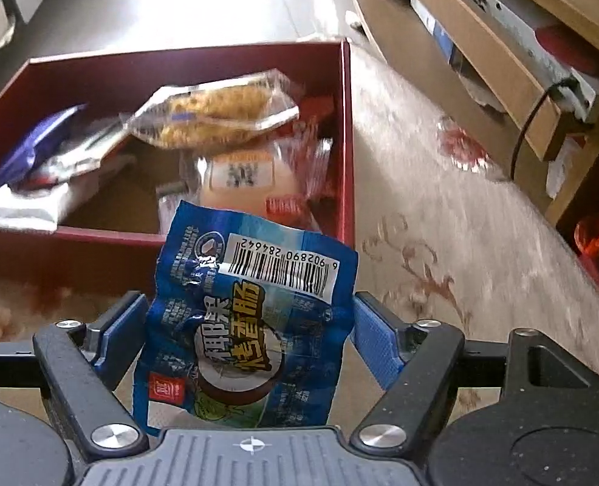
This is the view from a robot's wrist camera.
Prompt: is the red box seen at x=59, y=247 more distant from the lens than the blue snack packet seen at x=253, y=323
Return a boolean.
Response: True

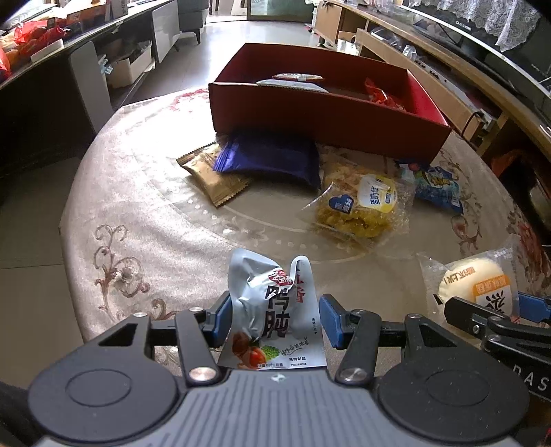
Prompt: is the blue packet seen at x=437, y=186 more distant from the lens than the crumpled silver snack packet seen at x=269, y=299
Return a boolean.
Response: True

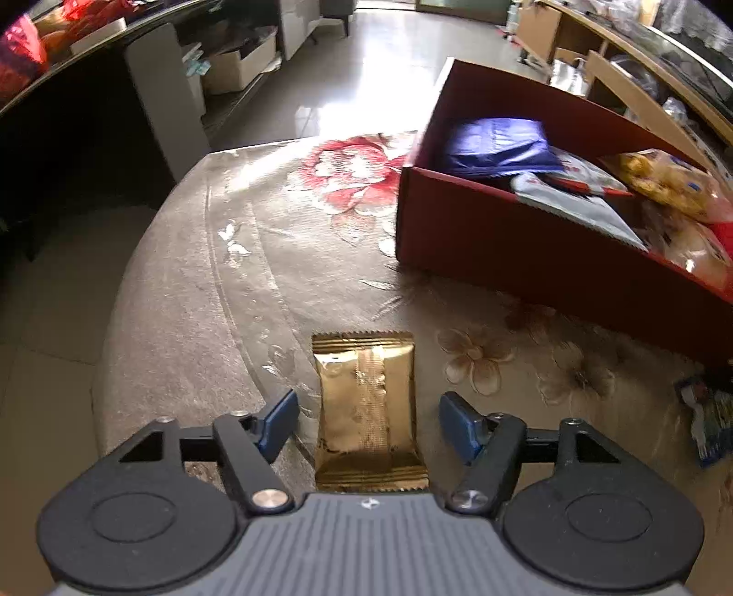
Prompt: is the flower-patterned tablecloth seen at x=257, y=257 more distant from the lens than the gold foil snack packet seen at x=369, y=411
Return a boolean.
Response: True

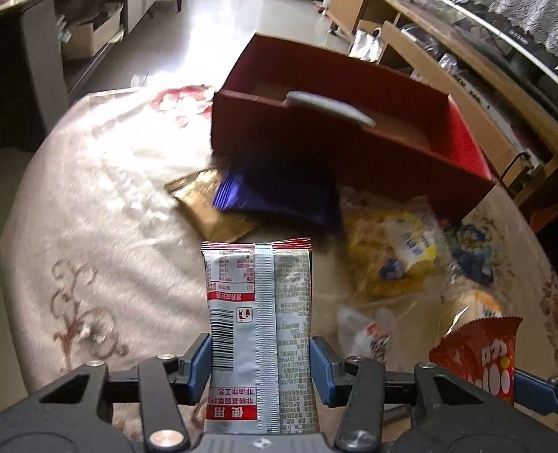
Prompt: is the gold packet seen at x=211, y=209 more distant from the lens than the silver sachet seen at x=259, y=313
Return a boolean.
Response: True

